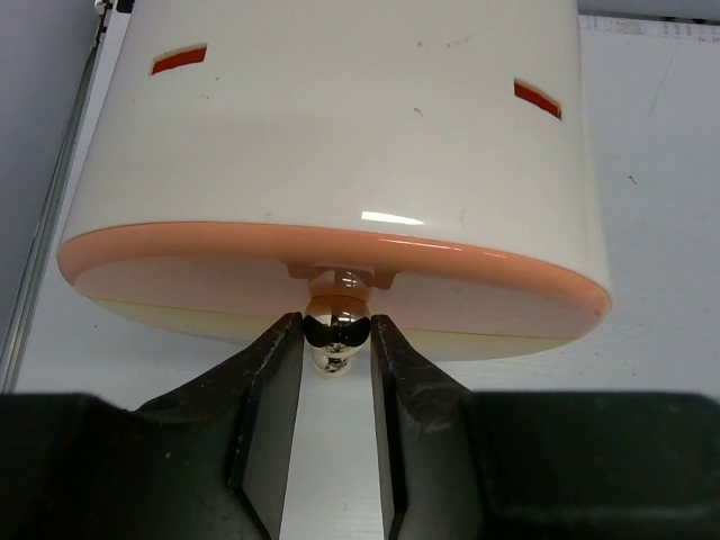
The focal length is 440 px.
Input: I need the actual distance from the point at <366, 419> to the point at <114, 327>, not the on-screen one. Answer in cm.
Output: About 21.1cm apart.
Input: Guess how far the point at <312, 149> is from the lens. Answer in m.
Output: 0.120m from the camera.
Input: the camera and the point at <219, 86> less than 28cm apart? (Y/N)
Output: Y.
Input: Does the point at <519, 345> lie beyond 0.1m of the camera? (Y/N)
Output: Y.
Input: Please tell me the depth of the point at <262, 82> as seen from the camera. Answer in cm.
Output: Estimated at 12.7cm.
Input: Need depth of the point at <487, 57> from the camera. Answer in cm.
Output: Maybe 13.5cm.
